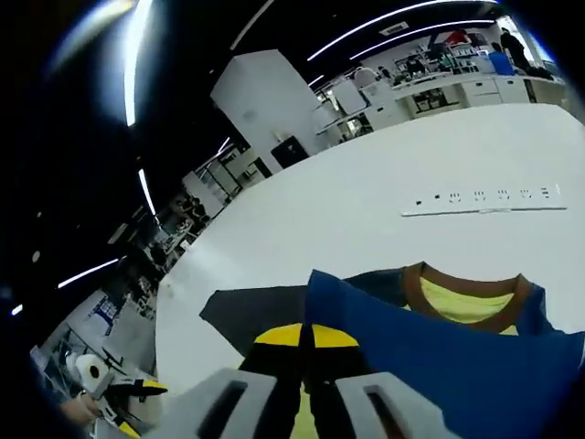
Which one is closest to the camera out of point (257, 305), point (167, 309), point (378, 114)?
point (257, 305)

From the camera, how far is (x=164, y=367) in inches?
12.50

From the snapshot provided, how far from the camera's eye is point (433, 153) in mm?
326

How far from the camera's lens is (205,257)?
0.79 meters

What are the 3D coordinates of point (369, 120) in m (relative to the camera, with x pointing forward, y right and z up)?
(1.708, 0.706, 1.216)

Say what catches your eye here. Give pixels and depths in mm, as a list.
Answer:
- blue sleeve (440, 352): 102 mm

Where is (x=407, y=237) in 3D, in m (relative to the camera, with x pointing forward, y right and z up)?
(0.231, 0.138, -0.004)

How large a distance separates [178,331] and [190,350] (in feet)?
0.48

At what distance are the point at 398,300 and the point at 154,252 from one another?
4.94 metres

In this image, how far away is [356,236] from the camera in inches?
11.77

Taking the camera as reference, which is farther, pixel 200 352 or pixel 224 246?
pixel 224 246

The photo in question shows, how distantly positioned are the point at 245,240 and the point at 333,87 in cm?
202.8

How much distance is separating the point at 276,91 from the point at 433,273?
2884 millimetres

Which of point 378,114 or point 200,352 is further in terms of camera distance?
point 378,114

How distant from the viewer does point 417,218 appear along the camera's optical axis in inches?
9.54

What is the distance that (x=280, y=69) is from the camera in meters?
2.12

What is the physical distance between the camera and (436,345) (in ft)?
0.35

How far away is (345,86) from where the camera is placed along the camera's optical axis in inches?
62.86
